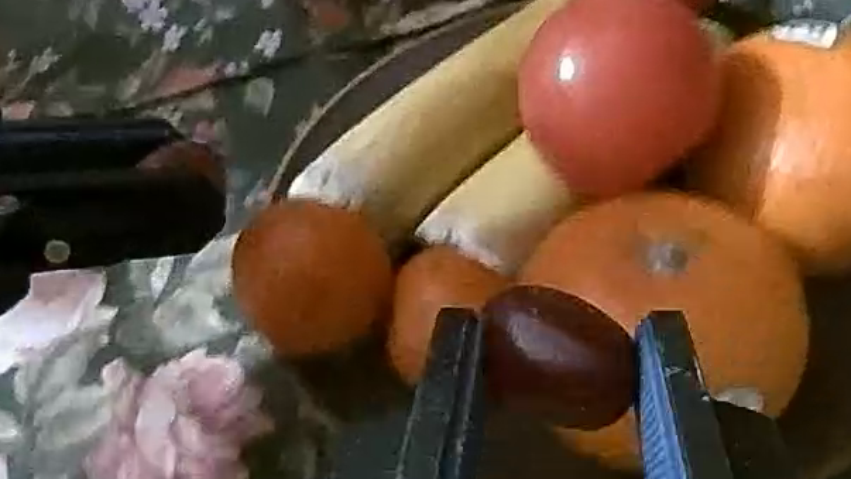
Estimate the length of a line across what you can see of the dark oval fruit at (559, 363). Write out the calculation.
Actual span: about 1.9 cm
Edges: (559, 290), (559, 427)
Span in the image = 427 - 290 = 137 px
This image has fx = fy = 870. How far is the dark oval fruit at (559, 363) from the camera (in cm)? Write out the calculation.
Depth = focal length * actual span / span in the image = 870 * 1.9 / 137 = 12.1 cm
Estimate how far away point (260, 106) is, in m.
0.307
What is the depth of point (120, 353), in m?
0.223
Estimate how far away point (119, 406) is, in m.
0.208
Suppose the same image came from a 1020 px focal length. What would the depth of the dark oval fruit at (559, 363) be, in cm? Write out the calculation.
Depth = focal length * actual span / span in the image = 1020 * 1.9 / 137 = 14.1 cm
